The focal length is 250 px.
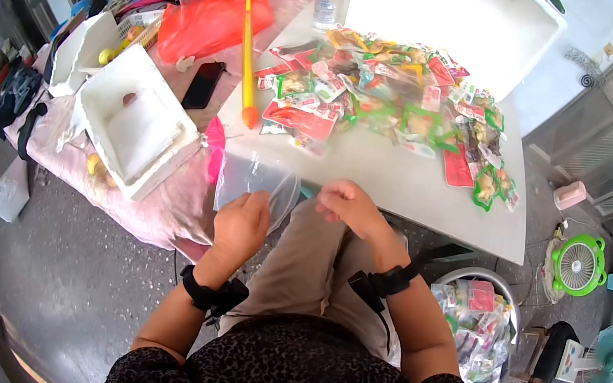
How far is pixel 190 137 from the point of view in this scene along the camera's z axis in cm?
48.0

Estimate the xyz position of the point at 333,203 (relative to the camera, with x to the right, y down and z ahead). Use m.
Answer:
(0.040, 0.018, 0.367)

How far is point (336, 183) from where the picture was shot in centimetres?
38.7

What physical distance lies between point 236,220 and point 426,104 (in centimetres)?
46.3

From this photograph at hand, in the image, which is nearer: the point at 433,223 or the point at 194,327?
the point at 194,327

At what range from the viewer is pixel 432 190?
19.05 inches

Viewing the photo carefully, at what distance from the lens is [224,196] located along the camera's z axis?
18.38 inches

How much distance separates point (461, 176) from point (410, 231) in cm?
51.2

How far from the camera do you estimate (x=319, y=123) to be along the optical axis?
18.95 inches

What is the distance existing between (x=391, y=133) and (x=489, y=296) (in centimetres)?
71.7

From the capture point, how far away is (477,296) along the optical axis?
0.670 meters

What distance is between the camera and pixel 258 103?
1.660 ft

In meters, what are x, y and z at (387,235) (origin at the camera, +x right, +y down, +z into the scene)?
(0.115, 0.062, 0.343)

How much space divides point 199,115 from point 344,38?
1.352 ft

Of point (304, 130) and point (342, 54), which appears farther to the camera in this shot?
point (342, 54)

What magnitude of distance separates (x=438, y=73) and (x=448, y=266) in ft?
2.462

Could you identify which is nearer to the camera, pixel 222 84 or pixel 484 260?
pixel 222 84

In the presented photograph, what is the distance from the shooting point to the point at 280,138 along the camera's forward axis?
1.595 feet

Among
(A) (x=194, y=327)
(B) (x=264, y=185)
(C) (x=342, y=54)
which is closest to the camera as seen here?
(A) (x=194, y=327)

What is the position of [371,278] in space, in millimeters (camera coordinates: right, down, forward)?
(96, 130, 352)

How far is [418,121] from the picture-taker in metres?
0.497

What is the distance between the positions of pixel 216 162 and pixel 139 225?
0.242 m

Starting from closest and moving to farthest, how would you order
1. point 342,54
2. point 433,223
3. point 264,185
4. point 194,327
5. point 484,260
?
point 194,327, point 264,185, point 433,223, point 342,54, point 484,260
